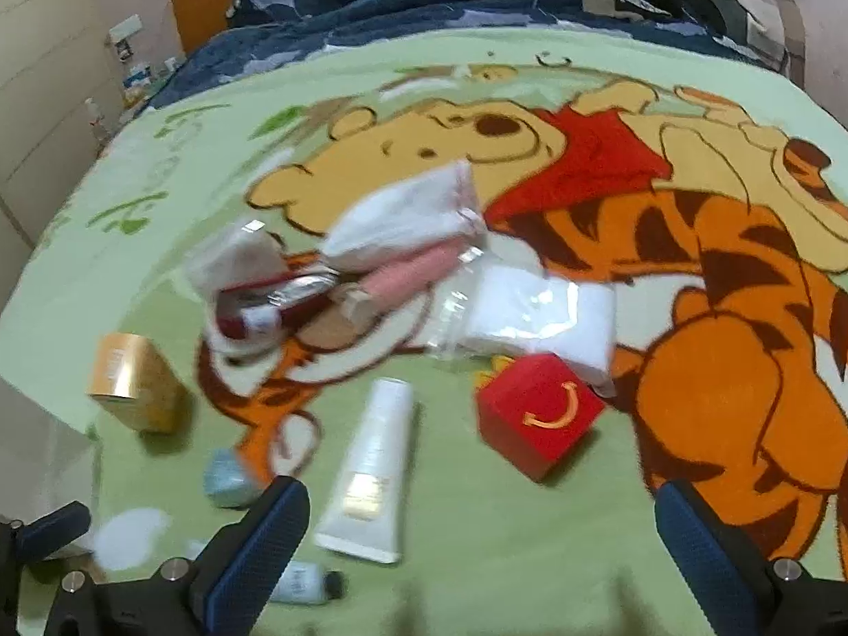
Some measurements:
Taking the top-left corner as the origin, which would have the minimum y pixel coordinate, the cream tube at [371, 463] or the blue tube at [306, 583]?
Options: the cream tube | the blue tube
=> the cream tube
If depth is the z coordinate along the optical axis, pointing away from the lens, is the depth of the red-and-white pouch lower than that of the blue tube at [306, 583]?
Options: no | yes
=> no
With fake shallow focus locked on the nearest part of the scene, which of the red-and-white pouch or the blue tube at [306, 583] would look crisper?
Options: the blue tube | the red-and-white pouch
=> the blue tube
